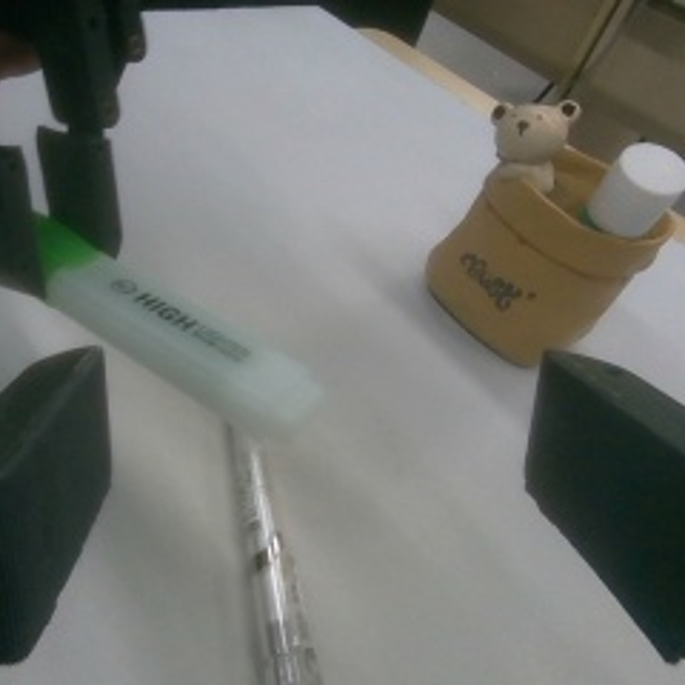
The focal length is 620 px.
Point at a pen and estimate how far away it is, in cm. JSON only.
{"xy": [286, 646], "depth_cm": 17.6}
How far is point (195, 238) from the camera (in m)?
0.31
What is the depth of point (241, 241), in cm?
31.6
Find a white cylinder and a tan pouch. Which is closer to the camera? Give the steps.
White cylinder: at (646, 178), depth ~ 22.3 cm
Tan pouch: at (529, 272), depth ~ 26.6 cm
Depths: 22.3 < 26.6
Closer to the camera: white cylinder
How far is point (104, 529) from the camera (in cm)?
19.6
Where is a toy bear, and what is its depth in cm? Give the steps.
Position in the image: (529, 124)
Endpoints: (513, 178), (538, 106)
Span in the image = sqrt((538 - 513)**2 + (178 - 106)**2) = 76 px
True span ~ 2.9 cm
Distance from the camera = focal length * true span / span in the image = 620 * 2.9 / 76 = 23.7 cm
